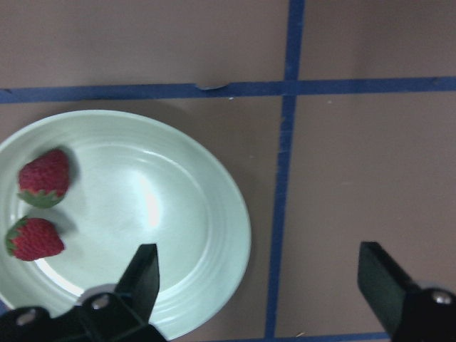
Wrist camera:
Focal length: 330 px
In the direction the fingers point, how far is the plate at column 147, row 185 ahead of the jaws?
8.6 cm from the fingertips.
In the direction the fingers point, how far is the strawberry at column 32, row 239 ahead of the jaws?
7.8 cm from the fingertips.
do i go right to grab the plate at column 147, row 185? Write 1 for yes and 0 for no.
0
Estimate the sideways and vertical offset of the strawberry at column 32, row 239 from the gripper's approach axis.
Go 16.2 cm left and 3.0 cm down.
